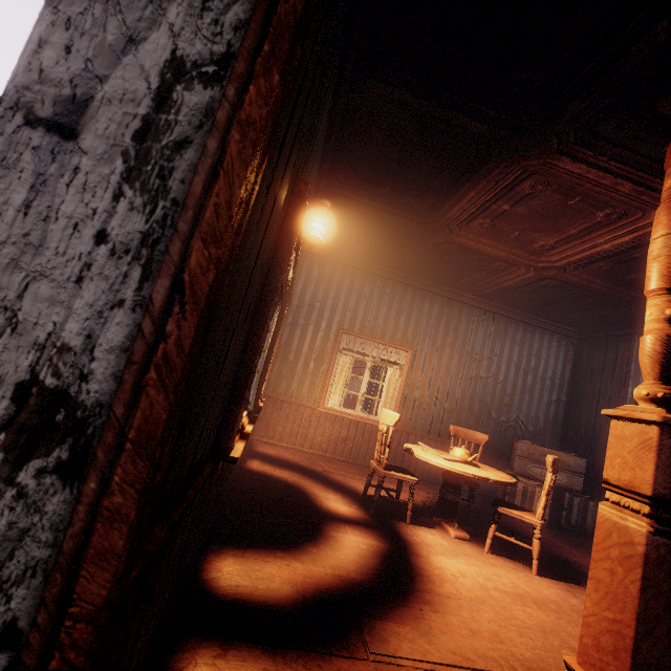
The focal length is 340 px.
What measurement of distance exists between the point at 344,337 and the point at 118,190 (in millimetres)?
6327

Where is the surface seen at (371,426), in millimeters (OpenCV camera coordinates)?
(713, 1789, 6617)

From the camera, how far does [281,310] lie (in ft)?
11.1

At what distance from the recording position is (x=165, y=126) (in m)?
0.46

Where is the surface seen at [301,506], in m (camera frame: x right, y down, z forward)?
(-0.37, 1.85, 3.61)

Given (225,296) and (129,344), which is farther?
(225,296)

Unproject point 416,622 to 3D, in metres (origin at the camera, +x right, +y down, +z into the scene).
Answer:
(0.53, 1.88, 2.20)

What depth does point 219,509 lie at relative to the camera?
305 centimetres

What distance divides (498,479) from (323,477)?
2.37m

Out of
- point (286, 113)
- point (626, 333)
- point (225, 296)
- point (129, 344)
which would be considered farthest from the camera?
point (626, 333)

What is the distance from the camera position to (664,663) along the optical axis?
1.67m

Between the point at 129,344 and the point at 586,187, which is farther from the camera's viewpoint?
the point at 586,187

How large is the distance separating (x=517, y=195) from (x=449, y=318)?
11.7 ft

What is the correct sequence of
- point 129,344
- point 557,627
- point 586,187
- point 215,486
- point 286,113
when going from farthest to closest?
1. point 586,187
2. point 557,627
3. point 215,486
4. point 286,113
5. point 129,344

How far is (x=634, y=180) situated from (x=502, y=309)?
431 cm

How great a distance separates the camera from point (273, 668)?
1.58 metres

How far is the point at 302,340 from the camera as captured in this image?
6605mm

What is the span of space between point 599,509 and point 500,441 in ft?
18.2

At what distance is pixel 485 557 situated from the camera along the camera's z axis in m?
3.61

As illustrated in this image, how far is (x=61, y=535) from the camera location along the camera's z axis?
1.28 ft

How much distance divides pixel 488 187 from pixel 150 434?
432cm

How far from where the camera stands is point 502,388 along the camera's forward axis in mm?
7207

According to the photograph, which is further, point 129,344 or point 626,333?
point 626,333
